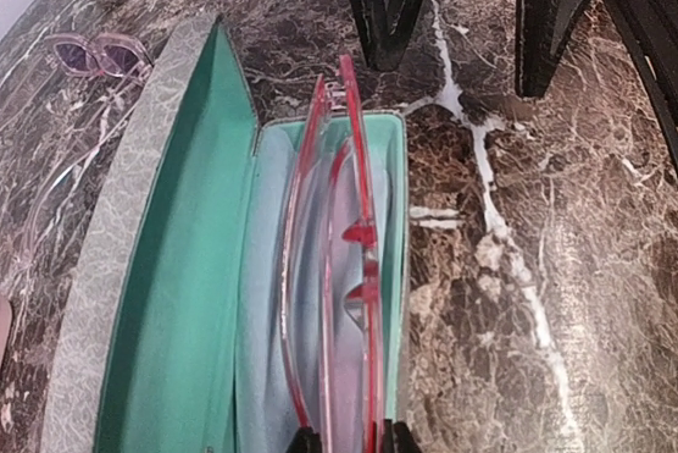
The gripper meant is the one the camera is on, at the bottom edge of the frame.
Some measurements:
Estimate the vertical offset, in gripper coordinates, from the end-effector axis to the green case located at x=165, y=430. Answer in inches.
Down: 0.8 in.

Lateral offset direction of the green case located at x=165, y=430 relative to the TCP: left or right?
Left.

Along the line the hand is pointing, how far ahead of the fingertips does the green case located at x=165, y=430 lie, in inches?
0.5 in.

